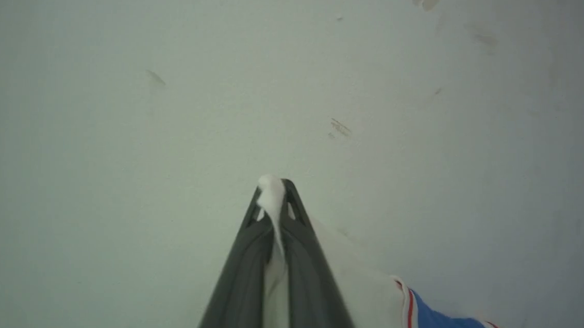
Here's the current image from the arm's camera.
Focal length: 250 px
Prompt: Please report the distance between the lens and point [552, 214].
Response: 0.180 m

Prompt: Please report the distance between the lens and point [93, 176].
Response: 0.185 m

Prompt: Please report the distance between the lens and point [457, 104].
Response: 0.216 m

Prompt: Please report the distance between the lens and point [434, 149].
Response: 0.217 m

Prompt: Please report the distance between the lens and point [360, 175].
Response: 0.212 m

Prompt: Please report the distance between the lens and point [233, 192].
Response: 0.191 m

